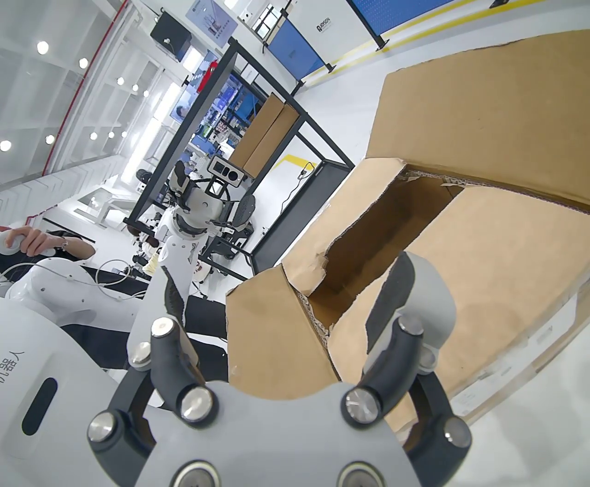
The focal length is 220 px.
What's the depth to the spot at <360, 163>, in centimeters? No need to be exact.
37 cm from the camera.

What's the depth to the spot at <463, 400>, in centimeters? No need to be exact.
Around 18 cm.

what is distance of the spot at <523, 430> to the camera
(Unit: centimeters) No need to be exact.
The depth is 21 cm.

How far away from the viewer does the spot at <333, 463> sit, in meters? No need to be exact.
Around 0.05 m.

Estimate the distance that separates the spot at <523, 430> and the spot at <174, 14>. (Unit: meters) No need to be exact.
Somewhere around 4.21 m.

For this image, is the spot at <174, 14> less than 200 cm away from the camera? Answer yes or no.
No.

